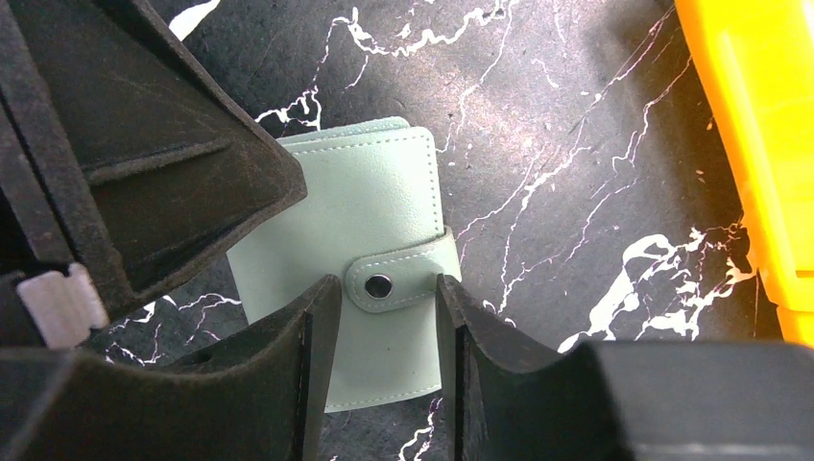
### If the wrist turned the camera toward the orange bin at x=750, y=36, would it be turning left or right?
Right

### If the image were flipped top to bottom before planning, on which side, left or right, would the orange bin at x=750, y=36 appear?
Right

